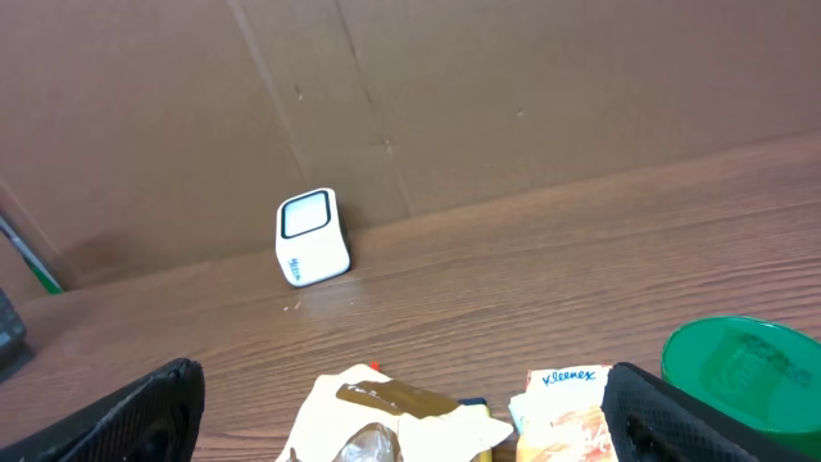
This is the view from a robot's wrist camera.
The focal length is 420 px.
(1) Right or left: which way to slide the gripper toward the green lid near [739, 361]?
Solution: The side of the gripper that the green lid near [739, 361] is on is the right.
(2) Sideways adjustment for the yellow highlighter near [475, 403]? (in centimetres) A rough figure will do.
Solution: The lateral move that lines the hand up with the yellow highlighter near [475, 403] is 5 cm right.
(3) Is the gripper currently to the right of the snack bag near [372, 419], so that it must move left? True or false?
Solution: true
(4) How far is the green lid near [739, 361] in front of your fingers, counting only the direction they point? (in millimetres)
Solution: Along where the gripper points, the separation between its tips and the green lid near [739, 361] is 68 mm.
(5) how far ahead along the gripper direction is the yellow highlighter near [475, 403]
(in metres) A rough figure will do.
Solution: The forward offset of the yellow highlighter near [475, 403] from the gripper's fingertips along the gripper's axis is 0.16 m.
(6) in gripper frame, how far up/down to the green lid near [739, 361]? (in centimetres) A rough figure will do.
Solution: In the tool frame, the vertical correction needed to align with the green lid near [739, 361] is 5 cm down.
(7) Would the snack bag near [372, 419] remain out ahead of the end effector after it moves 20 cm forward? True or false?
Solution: false
